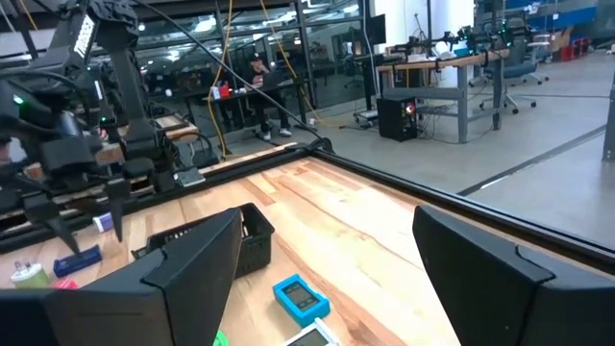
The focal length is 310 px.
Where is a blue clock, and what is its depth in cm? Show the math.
Pixel: (306, 306)
Edge pixels: (288, 313), (311, 289)
Apparent size = sqrt((311 - 288)^2 + (313 - 289)^2) = 33 px
Physical size: about 3.5 cm
Distance from the camera = focal length * physical size / apparent size = 310 * 3.5 / 33 = 32.9 cm
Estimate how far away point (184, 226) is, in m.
0.46
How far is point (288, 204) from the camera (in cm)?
58.9
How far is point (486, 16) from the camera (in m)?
3.70
